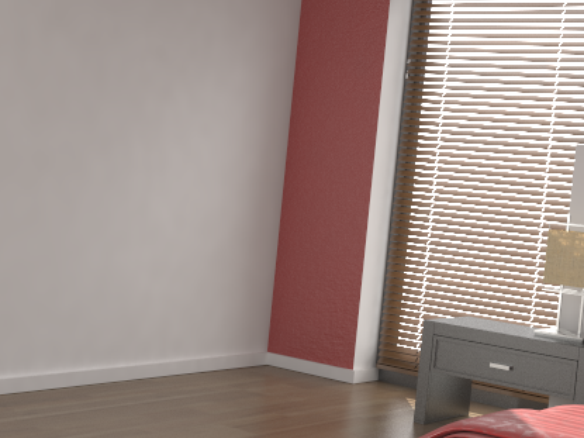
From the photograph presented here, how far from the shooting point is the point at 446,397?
5.35 m

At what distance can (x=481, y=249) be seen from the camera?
5874 mm

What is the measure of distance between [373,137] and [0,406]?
231 cm

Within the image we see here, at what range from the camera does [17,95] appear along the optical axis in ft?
15.5

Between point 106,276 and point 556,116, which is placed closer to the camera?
point 106,276

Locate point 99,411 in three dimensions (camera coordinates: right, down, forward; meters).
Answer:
(-0.73, 0.73, 4.70)

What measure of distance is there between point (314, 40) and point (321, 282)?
1190 millimetres

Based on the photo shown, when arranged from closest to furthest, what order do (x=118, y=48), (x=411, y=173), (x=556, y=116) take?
1. (x=118, y=48)
2. (x=556, y=116)
3. (x=411, y=173)

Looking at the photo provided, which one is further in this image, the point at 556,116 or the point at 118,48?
the point at 556,116

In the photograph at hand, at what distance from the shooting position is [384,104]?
6.02 m

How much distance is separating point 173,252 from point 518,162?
5.25 ft

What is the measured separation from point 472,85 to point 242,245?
1.32m

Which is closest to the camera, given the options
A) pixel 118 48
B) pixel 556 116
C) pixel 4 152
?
pixel 4 152

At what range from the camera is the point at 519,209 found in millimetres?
5771

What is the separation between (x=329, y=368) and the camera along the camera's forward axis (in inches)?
239

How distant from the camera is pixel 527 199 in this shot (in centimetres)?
576

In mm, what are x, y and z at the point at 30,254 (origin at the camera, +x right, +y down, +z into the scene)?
(-1035, 141, 4873)

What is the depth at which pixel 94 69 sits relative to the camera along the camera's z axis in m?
5.07

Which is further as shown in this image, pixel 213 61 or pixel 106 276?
pixel 213 61

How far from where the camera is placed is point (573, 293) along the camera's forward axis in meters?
5.03

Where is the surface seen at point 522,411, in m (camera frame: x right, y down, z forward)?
(0.65, 0.55, 3.67)

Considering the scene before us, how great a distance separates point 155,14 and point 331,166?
4.15 ft

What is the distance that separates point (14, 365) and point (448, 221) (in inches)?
86.8
